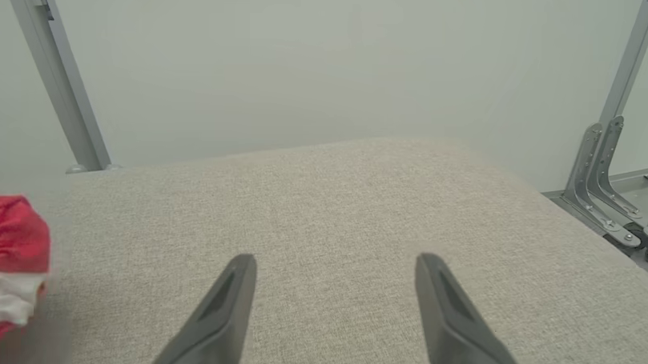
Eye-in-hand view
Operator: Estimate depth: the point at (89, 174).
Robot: 390 mm
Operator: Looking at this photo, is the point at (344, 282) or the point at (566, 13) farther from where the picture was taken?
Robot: the point at (566, 13)
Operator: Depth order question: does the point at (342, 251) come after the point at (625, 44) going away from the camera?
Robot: no
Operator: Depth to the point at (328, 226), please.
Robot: 288 mm
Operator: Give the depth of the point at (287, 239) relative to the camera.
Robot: 274 mm
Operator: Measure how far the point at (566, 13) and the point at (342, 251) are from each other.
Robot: 721 mm
